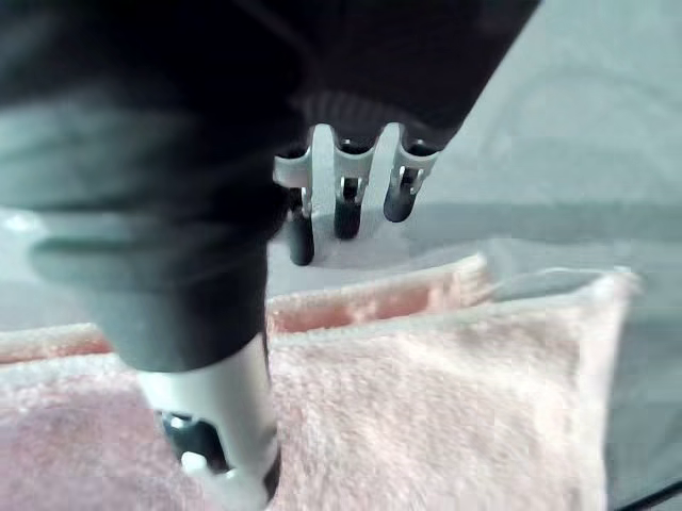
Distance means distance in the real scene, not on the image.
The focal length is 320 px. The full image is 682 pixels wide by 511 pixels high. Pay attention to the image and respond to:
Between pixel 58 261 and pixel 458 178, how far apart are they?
0.220 m

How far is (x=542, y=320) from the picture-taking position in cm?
23.9

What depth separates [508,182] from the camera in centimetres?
22.7

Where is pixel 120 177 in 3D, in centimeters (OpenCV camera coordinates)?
(-3.1, -1.3, 4.8)

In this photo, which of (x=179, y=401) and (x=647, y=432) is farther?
(x=647, y=432)

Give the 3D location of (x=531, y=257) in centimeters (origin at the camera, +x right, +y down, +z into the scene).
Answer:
(14.9, -0.5, 23.7)

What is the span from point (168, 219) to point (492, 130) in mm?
233

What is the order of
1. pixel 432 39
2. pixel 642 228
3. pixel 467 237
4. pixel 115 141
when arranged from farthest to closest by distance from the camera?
1. pixel 642 228
2. pixel 467 237
3. pixel 432 39
4. pixel 115 141

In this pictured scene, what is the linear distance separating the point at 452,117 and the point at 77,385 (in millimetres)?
217

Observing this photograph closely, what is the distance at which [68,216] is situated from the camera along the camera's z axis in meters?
0.050

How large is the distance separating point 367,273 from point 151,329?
156 mm

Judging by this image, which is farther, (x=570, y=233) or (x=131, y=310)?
(x=570, y=233)

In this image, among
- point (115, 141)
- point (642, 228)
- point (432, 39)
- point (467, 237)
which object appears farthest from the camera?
point (642, 228)

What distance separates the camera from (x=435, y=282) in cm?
22.0

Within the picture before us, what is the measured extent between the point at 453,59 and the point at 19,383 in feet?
0.787

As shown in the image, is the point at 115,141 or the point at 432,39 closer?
the point at 115,141

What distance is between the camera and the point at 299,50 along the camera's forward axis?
2.27 inches

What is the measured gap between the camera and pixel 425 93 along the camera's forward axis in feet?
0.269

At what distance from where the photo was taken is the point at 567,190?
0.239 m

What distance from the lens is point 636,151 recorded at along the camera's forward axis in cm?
25.2

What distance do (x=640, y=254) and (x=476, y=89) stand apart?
284 millimetres

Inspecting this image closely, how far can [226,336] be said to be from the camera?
0.073 meters

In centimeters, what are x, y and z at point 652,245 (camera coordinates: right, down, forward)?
(27.1, -1.6, 26.4)
